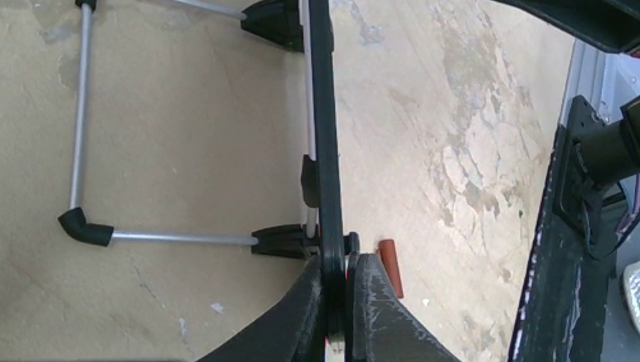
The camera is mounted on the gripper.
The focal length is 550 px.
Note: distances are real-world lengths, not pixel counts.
How far are pixel (40, 165) and pixel (522, 166) from each other? Roughly is fine. Reply in plain English.
Answer: From pixel (40, 165) to pixel (522, 166) it is 430 mm.
Compare pixel (632, 185) with pixel (522, 166): which one is closer to the camera? Reply in plain English.
Answer: For pixel (632, 185) versus pixel (522, 166), closer to the camera is pixel (522, 166).
Find the distance between pixel (115, 181) and the camera. Roughly is fine. Reply in plain English.
Answer: From where the picture was taken, pixel (115, 181) is about 302 mm away.
Taking 200 mm as the threshold, is pixel (21, 301) beyond it from the camera?
Answer: Yes
Quick one: depth of pixel (172, 55)? Roughly is fine. Reply in plain English.
Answer: The image puts pixel (172, 55) at a depth of 348 mm.
